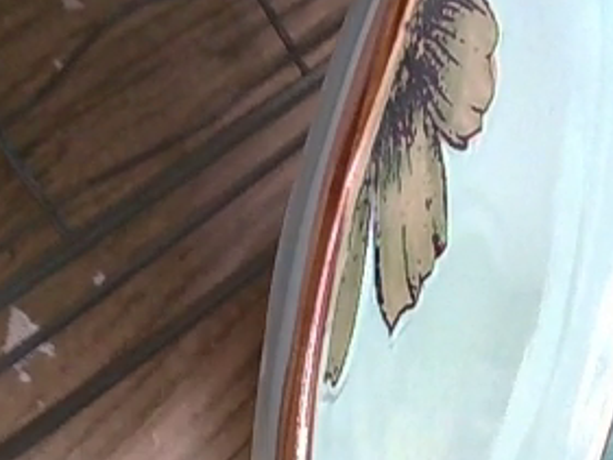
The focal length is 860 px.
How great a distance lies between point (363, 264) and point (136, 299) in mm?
184

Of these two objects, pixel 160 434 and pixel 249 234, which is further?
pixel 249 234

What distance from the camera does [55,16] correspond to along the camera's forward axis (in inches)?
10.88

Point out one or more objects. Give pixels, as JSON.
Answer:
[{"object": "mint green plate", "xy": [529, 212]}]

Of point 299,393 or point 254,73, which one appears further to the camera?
point 254,73

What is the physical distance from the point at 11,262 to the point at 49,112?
5.0cm

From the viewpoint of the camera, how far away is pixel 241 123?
1.024 ft

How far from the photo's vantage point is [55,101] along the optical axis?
0.27m

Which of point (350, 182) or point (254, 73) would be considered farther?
point (254, 73)

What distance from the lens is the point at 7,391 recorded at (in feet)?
0.84

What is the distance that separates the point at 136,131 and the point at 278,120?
58mm

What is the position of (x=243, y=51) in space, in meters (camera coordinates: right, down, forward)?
(-0.024, -0.066, 0.316)

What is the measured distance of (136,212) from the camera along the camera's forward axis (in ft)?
0.94

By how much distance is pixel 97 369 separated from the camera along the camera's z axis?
27.2 cm

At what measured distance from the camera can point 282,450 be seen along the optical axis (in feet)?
0.25

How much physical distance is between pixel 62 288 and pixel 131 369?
3.5cm

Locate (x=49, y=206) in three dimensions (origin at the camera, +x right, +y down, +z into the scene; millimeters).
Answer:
(-80, -7, 263)

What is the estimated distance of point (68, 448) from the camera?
264 mm
